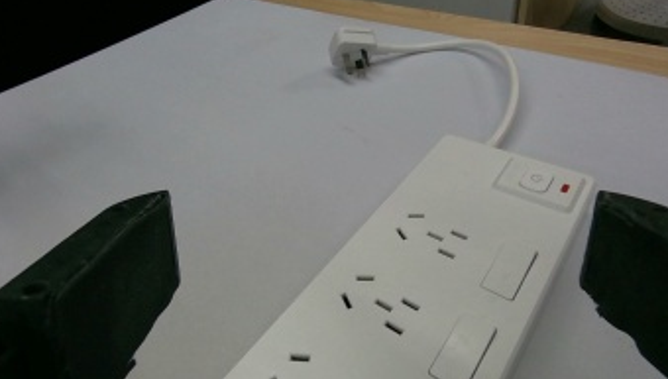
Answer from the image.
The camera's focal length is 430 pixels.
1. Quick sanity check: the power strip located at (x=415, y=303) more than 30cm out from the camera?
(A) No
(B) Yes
(A) No
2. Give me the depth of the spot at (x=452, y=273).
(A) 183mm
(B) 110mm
(A) 183mm
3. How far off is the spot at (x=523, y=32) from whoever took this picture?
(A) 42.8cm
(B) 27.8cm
(A) 42.8cm
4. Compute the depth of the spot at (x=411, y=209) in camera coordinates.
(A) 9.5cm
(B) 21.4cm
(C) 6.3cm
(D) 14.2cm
(B) 21.4cm
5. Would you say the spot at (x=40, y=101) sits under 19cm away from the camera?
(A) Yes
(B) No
(B) No
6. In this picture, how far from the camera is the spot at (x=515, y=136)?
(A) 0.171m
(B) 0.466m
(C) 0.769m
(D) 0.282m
(D) 0.282m
